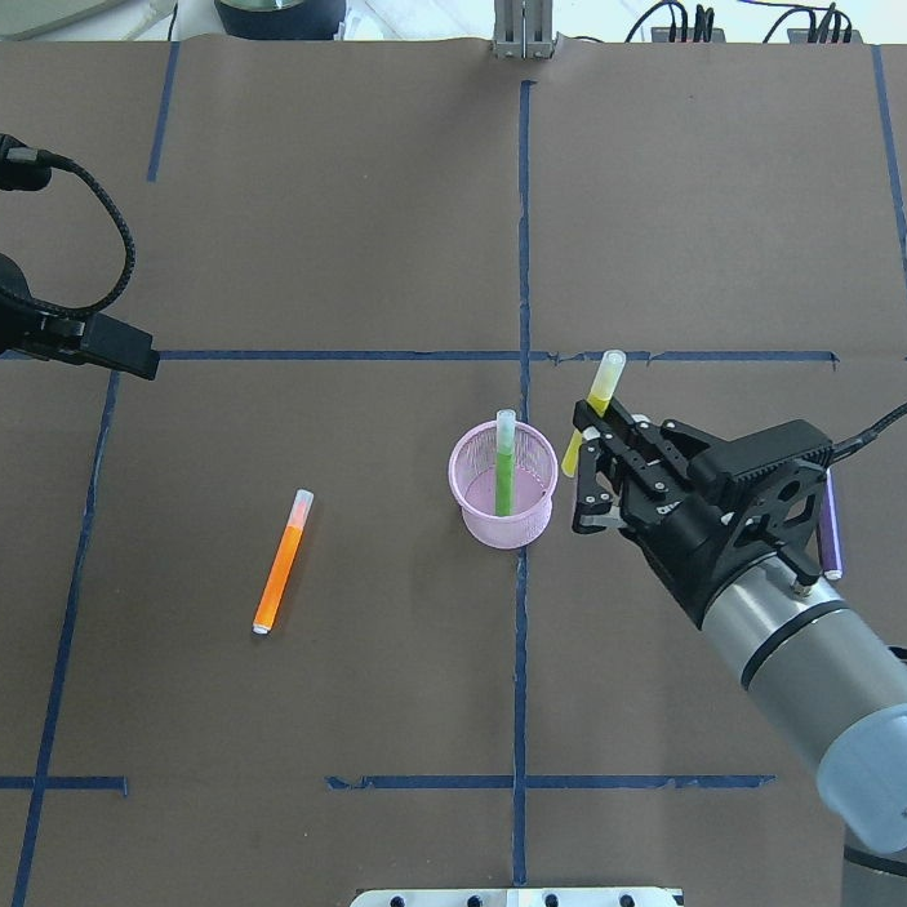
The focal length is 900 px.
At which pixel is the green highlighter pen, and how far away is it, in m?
(503, 488), 0.793 m
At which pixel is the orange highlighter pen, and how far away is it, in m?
(303, 498), 0.834 m
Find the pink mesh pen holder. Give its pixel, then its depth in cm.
(502, 488), 79.3 cm
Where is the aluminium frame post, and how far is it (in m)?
(524, 30), 0.992 m
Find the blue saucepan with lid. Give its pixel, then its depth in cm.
(247, 19), 110.5 cm
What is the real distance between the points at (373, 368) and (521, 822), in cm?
44.4
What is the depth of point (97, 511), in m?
0.830
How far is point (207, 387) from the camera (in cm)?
88.7
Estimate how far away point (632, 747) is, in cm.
76.5
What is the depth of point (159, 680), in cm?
78.6
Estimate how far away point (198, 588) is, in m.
0.814
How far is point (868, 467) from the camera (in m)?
0.858
